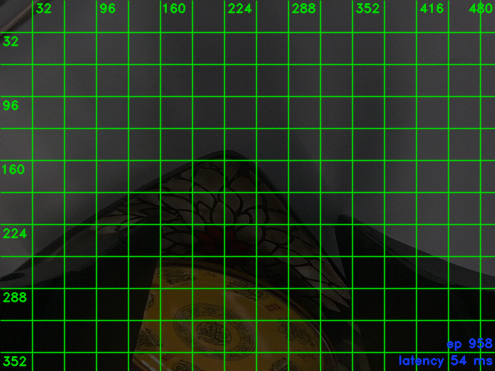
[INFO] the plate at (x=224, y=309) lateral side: left
